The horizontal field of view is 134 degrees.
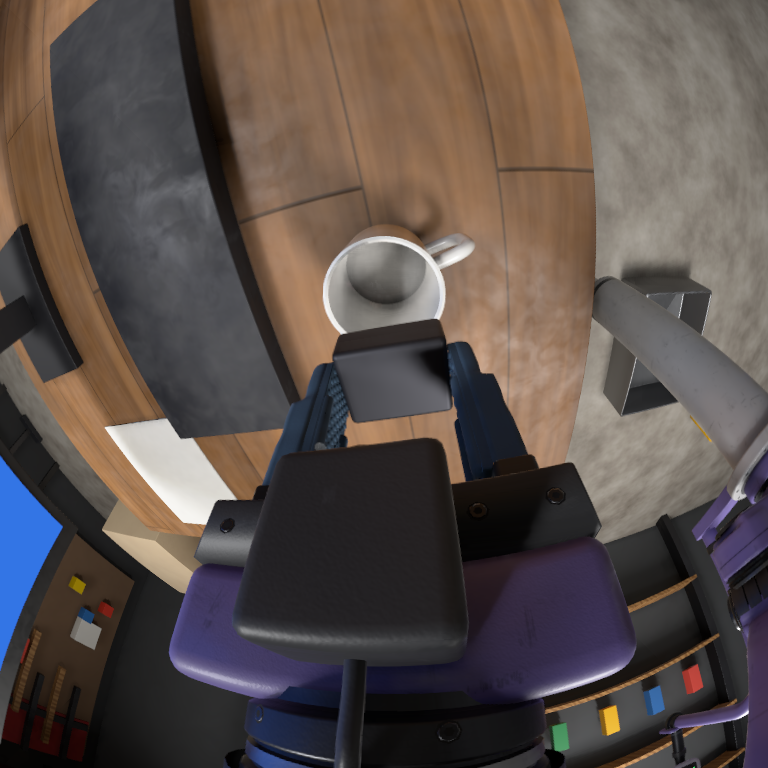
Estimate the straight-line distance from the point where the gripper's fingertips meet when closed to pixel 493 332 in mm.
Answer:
230

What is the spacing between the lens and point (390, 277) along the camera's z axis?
31.3 centimetres

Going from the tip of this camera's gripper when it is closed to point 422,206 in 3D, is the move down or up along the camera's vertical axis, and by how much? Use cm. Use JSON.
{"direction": "up", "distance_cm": 16.3}

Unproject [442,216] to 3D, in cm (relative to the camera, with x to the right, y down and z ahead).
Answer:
(5.6, -15.9, 28.1)

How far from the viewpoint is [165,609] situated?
237.1cm

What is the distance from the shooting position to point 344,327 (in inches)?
9.94

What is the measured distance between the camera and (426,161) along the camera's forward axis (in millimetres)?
251

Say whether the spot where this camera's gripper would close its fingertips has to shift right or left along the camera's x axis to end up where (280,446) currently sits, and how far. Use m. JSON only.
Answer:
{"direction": "left", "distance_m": 0.041}

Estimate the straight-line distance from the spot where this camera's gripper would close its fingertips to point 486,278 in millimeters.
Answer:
213

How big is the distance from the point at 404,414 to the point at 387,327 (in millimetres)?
43

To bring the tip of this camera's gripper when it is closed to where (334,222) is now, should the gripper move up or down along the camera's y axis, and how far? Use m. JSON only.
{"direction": "up", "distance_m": 0.152}

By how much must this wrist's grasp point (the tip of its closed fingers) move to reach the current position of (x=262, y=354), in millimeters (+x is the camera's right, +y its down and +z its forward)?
(-134, -28, 173)

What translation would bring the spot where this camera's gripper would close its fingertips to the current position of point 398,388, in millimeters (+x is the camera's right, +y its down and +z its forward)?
(1, 6, -5)

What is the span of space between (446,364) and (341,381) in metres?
0.05

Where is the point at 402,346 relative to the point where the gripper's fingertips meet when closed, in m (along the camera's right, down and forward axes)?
(0.003, -0.013, -0.017)

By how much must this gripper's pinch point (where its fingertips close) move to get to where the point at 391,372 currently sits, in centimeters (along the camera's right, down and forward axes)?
(-0.2, -0.2, -1.0)

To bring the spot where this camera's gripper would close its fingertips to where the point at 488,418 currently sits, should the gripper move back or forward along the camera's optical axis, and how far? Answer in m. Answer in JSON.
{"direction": "back", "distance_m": 0.058}

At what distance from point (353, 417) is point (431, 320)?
0.06m

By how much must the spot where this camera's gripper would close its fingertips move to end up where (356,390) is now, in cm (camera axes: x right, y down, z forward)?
(-1.8, 0.7, -0.4)

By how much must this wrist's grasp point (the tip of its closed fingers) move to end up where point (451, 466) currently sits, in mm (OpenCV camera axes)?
(95, 127, 315)
